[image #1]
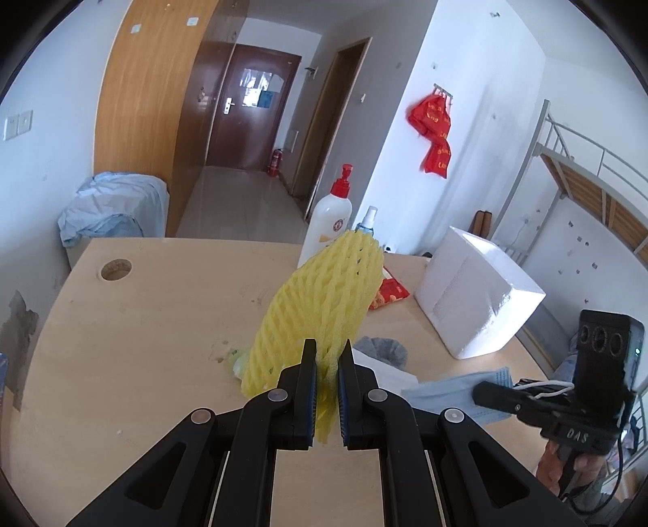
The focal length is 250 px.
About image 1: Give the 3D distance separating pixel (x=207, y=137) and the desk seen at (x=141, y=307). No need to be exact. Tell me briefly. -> Looks like 3.6 meters.
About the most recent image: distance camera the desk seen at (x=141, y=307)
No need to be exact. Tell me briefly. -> Depth: 0.3 meters.
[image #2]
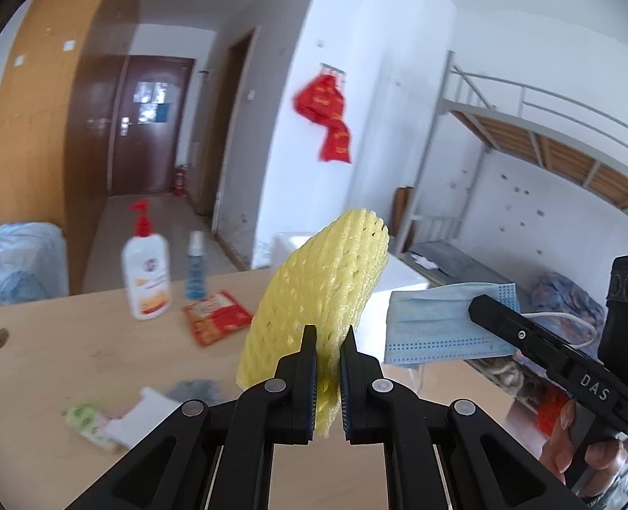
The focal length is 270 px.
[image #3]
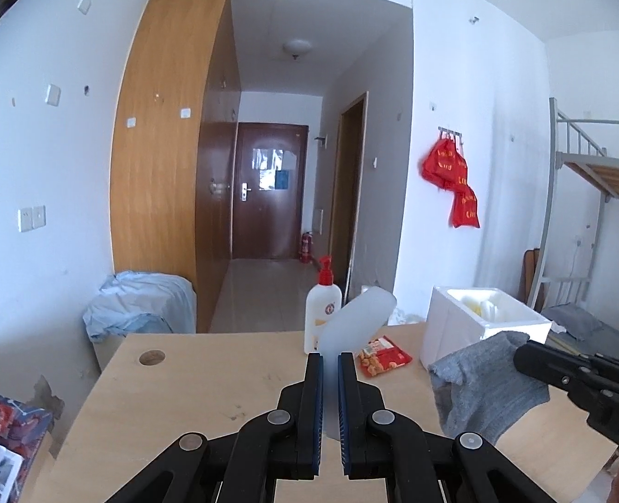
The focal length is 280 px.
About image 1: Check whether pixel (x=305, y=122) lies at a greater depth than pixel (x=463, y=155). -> Yes
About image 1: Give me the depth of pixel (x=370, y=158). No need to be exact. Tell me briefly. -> 1.6 meters or so.
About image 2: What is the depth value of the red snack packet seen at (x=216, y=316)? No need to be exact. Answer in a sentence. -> It's roughly 0.4 meters from the lens.
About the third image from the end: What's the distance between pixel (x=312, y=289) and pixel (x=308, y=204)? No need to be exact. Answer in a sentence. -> My estimate is 2.5 meters.
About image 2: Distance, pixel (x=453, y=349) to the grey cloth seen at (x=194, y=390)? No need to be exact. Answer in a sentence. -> It comes to 0.3 meters.
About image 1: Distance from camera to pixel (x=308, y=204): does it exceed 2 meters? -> Yes
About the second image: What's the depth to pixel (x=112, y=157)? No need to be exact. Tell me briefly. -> Looks like 2.8 meters.
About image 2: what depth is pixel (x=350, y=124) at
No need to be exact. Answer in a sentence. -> It's roughly 1.8 meters from the lens.
